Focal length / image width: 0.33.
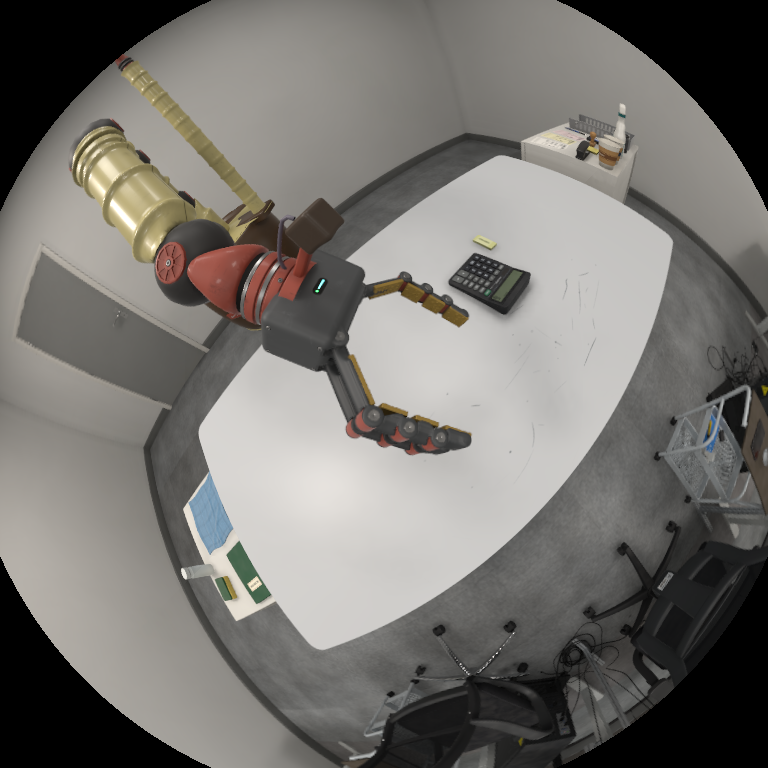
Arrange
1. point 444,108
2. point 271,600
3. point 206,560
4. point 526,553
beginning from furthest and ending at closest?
point 444,108 → point 526,553 → point 206,560 → point 271,600

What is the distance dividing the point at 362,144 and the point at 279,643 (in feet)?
13.440

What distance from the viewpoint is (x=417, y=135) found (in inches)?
69.92

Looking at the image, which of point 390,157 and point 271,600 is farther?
point 390,157

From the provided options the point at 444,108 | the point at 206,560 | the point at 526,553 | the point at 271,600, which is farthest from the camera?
the point at 444,108

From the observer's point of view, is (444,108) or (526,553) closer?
(526,553)

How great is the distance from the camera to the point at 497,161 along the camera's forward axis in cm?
64.8

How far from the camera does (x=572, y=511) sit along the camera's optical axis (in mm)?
818

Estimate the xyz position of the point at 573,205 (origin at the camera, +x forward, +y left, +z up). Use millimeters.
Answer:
(483, -580, 547)

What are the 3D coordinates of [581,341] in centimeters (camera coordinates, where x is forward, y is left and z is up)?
(38.9, -38.9, 8.4)

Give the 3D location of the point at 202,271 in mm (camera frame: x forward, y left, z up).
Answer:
(142, 135, 84)

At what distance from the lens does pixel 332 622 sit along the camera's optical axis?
0.364 m

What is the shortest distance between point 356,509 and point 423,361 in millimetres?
314

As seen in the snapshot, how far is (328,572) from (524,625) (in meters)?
1.132

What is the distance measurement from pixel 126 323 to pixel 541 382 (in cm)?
266.9

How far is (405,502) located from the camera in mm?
415

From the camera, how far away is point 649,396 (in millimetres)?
800

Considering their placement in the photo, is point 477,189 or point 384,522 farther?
point 477,189

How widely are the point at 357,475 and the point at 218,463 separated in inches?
17.77

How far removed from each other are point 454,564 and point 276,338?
0.435 metres

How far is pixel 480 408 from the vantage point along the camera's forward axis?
42.5 centimetres

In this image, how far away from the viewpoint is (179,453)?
1.827m

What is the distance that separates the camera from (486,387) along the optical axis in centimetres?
43.3
